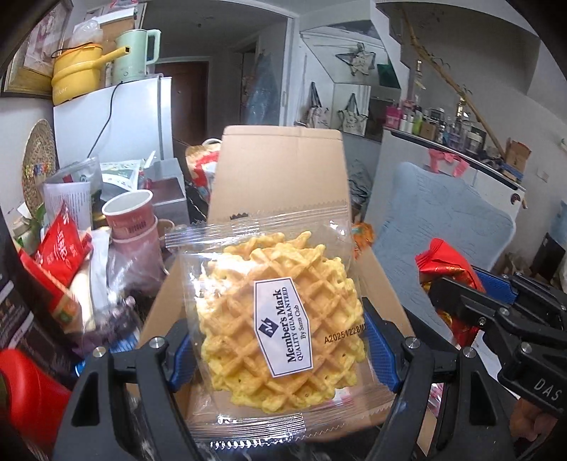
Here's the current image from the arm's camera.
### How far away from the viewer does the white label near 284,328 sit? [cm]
8.3 cm

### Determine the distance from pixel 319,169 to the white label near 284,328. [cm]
31.9 cm

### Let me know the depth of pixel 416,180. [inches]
22.2 in

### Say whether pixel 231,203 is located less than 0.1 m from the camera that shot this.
no

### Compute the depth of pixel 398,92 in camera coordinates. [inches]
52.9 in

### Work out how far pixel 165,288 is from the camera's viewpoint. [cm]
21.3 cm

